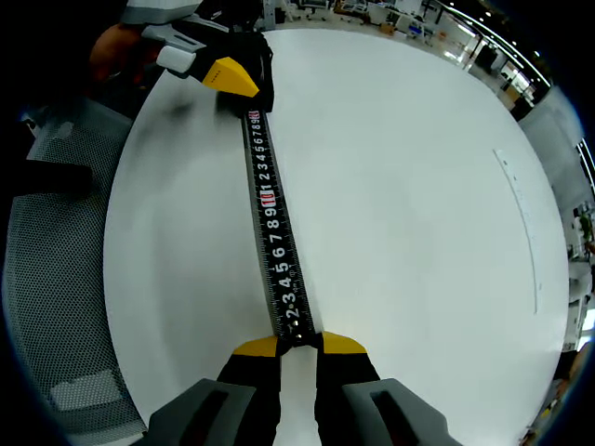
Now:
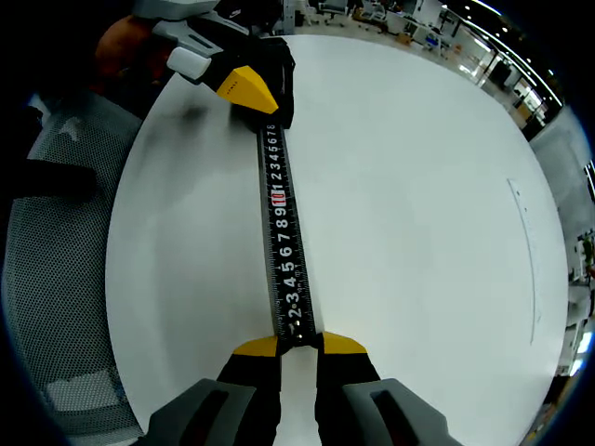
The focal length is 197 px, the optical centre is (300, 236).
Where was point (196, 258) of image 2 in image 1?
[189, 237]
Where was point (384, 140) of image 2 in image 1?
[365, 115]
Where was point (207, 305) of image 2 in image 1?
[201, 281]
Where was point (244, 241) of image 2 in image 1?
[234, 215]
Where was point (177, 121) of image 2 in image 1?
[167, 115]
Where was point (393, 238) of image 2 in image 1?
[380, 203]
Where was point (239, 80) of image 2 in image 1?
[222, 69]
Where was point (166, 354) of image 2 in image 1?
[164, 338]
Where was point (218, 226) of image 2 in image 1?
[210, 204]
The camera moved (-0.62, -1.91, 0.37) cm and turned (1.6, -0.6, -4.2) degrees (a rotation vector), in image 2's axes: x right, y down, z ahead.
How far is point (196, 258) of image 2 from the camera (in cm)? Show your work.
Match in image 1: (189, 237)
Lens distortion: too large to triangulate
Estimated depth ≈ 13.6 cm
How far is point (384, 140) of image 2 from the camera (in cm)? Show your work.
Match in image 1: (365, 115)
Lens distortion: too large to triangulate
Estimated depth ≈ 16.7 cm
